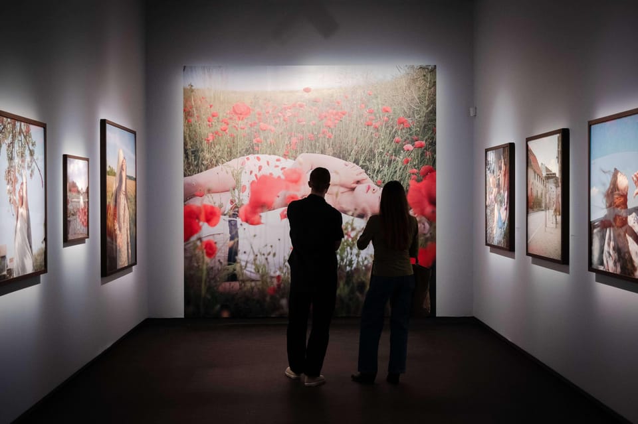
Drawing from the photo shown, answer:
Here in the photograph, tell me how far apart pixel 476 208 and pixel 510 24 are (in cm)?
225

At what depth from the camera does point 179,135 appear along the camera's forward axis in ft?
24.3

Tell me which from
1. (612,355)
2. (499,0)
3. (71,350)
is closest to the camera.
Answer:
(612,355)

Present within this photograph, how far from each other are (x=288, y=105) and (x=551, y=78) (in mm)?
3325

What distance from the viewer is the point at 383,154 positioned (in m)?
7.45

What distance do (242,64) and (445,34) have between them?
2.60 m

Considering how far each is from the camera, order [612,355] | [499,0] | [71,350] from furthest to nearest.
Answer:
[499,0]
[71,350]
[612,355]

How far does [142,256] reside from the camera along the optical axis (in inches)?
284

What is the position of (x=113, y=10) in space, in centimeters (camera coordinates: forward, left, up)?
(614, 214, 209)

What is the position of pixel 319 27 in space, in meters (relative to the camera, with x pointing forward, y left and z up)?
(7.48, 0.00, 2.34)

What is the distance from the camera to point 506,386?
4855 millimetres

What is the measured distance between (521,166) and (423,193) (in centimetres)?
169

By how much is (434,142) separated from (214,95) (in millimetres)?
2842

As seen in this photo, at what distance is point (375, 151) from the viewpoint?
744 cm

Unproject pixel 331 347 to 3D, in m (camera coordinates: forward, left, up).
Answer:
(6.25, -0.14, -1.43)

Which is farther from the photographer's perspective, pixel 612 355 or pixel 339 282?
pixel 339 282

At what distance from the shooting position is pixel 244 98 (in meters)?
7.42

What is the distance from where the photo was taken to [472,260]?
7527 mm

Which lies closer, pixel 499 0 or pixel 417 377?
pixel 417 377

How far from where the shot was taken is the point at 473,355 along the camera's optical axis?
5.86 meters

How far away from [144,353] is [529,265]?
12.9ft

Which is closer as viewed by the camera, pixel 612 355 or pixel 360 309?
pixel 612 355

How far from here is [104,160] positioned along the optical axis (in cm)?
576
